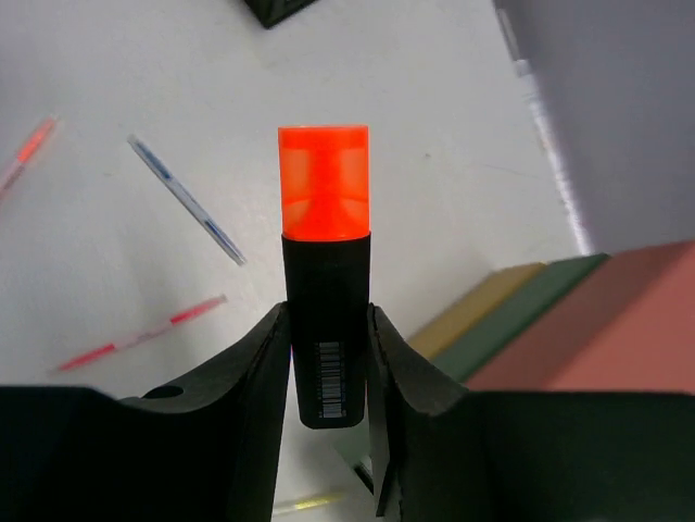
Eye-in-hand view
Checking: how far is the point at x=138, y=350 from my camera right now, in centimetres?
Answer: 37.3cm from the camera.
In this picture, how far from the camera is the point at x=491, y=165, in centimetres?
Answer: Maybe 51.6cm.
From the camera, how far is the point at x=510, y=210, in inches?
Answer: About 20.4in from the camera.
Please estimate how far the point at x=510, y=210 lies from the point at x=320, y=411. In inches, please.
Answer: approx 17.4in
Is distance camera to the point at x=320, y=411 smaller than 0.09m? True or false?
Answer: false
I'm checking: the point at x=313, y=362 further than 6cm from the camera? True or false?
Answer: true
